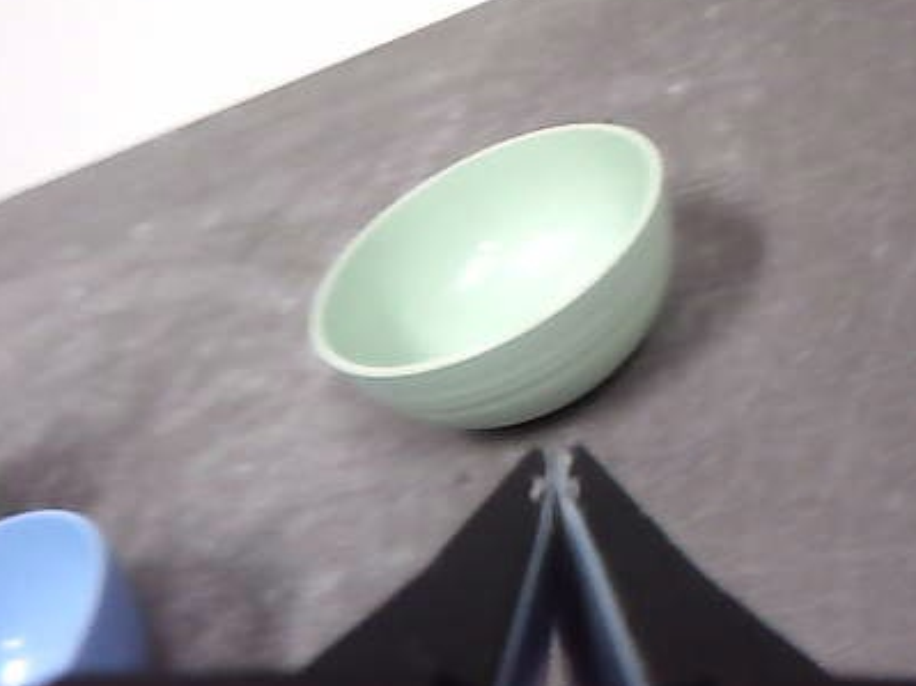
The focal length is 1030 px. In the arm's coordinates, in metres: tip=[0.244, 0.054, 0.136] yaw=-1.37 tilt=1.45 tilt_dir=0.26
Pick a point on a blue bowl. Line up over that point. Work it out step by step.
Blue bowl: pixel (21, 604)
Where the gripper would land: below the picture
Offset right in the picture: about -0.241 m
Offset up in the picture: about 0.152 m
Picture right, in the arm's axes = (cos(yaw), sin(yaw)) = (cos(-1.37), sin(-1.37)) = (0.199, -0.980)
Picture up, in the arm's axes = (-sin(yaw), cos(yaw)) = (0.980, 0.199)
Move = offset right * picture right + offset up * picture up = -0.241 * (0.199, -0.980) + 0.152 * (0.980, 0.199) = (0.101, 0.266) m
Target = tip + move = (0.244, 0.054) + (0.101, 0.266) = (0.345, 0.320) m
Distance to move = sqrt(0.101^2 + 0.266^2) = 0.285 m
Lined up to begin with (within 0.02 m)? 0.285 >= 0.02, so no
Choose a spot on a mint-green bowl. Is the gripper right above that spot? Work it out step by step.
Mint-green bowl: pixel (506, 283)
Where the gripper would land: below the picture
Offset right in the picture: about -0.063 m
Offset up in the picture: about 0.248 m
Picture right, in the arm's axes = (cos(yaw), sin(yaw)) = (cos(-1.37), sin(-1.37)) = (0.199, -0.980)
Picture up, in the arm's axes = (-sin(yaw), cos(yaw)) = (0.980, 0.199)
Move = offset right * picture right + offset up * picture up = -0.063 * (0.199, -0.980) + 0.248 * (0.980, 0.199) = (0.231, 0.111) m
Target = tip + move = (0.244, 0.054) + (0.231, 0.111) = (0.475, 0.165) m
Distance to move = sqrt(0.231^2 + 0.111^2) = 0.256 m
Lined up (within 0.02 m)? 0.256 >= 0.02, so no
